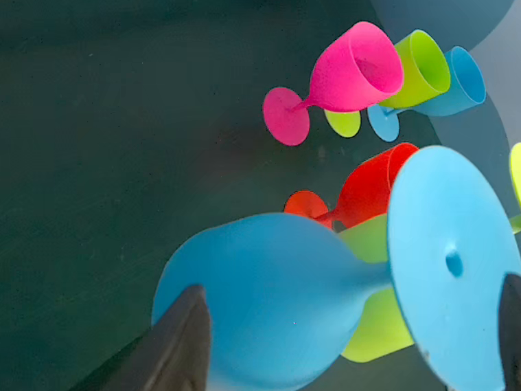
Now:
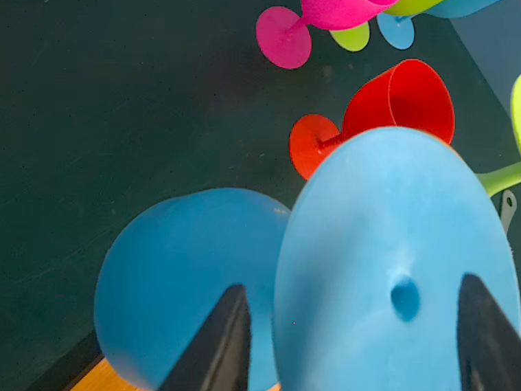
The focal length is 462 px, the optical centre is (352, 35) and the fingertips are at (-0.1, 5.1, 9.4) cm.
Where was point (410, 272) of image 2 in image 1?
[456, 248]
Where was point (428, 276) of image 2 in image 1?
[469, 254]
